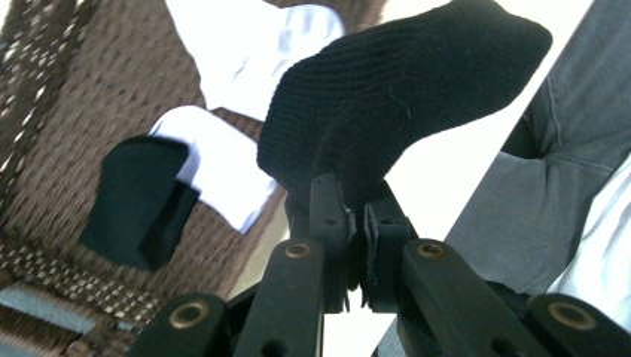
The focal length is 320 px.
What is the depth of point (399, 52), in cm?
10.8
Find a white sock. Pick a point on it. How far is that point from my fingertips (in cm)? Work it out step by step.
Where the fingertips would meet: at (344, 197), depth: about 11.2 cm
White sock: at (235, 188), depth: about 33.5 cm
Ahead = object depth - fingertip depth = 33.5 - 11.2 = 22.3 cm
Right of the fingertips: about -9.2 cm
Down from the fingertips: about 0.4 cm
Total distance = sqrt(ahead^2 + right^2 + down^2) = sqrt(22.3^2 + (-9.2)^2 + 0.4^2) = 24.1 cm
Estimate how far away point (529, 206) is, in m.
0.450
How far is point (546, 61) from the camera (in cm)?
34.1
